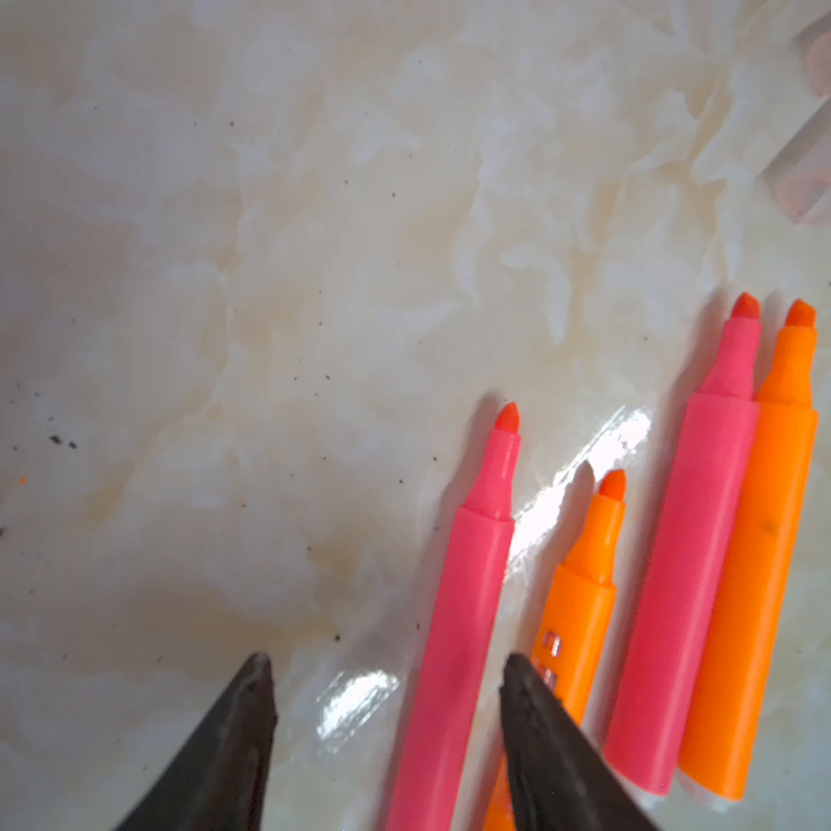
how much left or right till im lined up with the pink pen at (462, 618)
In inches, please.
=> 0.8 right
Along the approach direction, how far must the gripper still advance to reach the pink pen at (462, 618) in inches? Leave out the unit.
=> 0.7
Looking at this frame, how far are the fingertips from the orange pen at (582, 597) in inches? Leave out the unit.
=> 2.1
